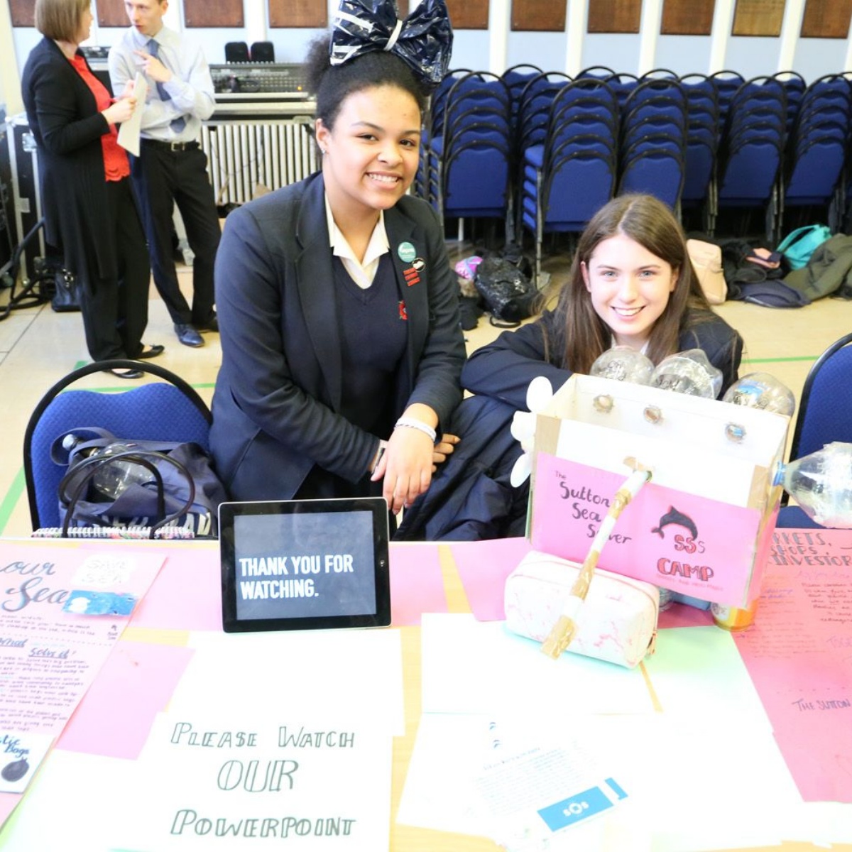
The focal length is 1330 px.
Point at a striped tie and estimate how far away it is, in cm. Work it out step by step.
Position in the image: (163, 91)
Endpoints: (149, 38), (179, 132)
Size in the image = √((179 - 149)² + (132 - 38)²) = 99 px
Actual size ≈ 36.8 cm
Depth = focal length × actual size / size in the image = 1330 × 36.8 / 99 = 494.4 cm
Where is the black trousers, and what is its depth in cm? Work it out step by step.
Position in the image: (122, 290)
Endpoints: (111, 357), (128, 179)
Size in the image = √((128 - 111)² + (357 - 179)²) = 179 px
Actual size ≈ 66.0 cm
Depth = focal length × actual size / size in the image = 1330 × 66.0 / 179 = 490.4 cm
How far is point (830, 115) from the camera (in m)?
6.65
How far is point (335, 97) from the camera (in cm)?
265.3
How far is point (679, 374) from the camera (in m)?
2.38
